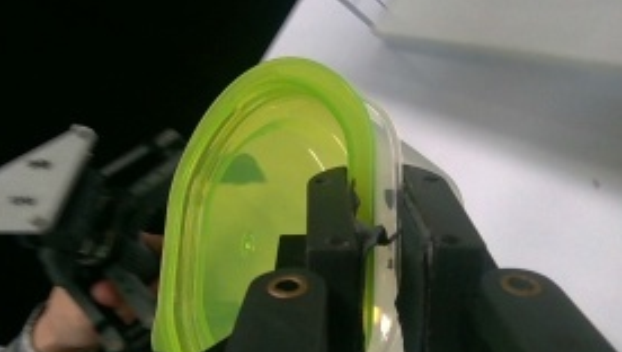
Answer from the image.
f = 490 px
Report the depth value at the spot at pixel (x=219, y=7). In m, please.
1.102 meters
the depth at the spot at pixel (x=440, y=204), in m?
0.089 meters
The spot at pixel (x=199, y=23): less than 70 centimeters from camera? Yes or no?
no
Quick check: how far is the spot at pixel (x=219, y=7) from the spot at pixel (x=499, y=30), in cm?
95.2 centimeters
